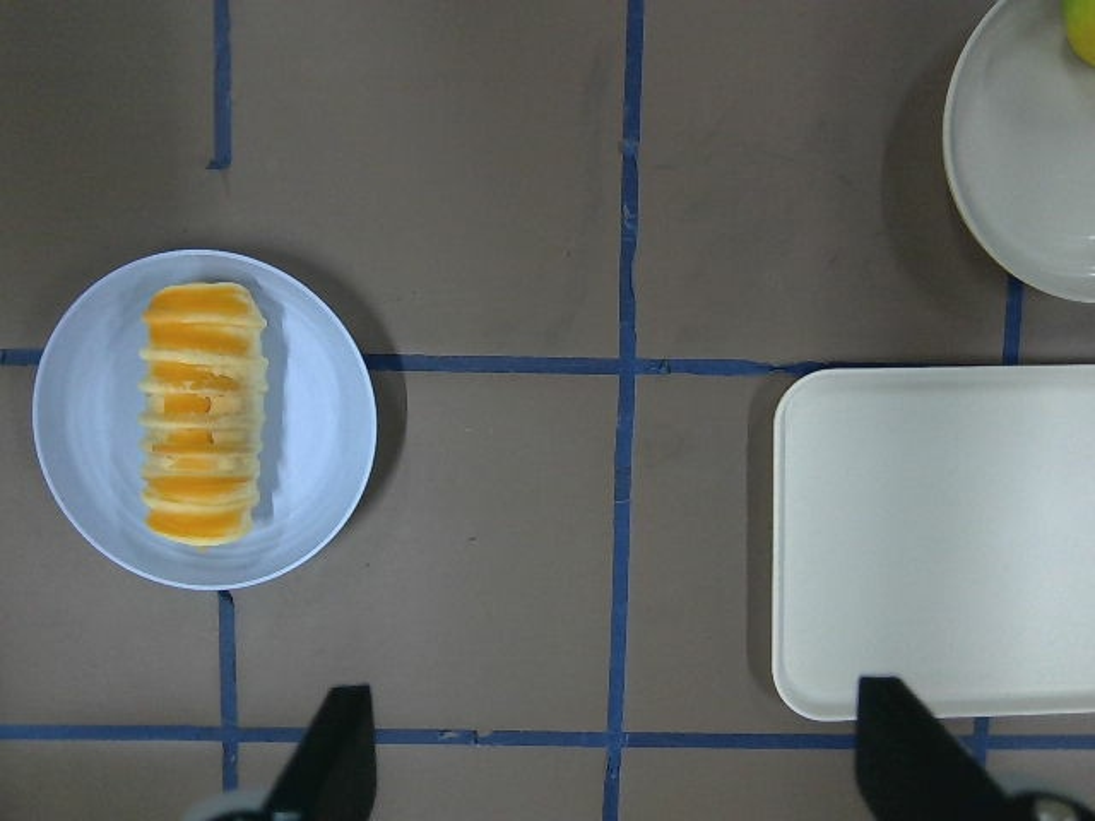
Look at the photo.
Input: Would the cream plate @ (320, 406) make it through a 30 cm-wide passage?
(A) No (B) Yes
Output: B
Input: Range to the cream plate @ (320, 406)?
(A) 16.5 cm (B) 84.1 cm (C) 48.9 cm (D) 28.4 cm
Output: C
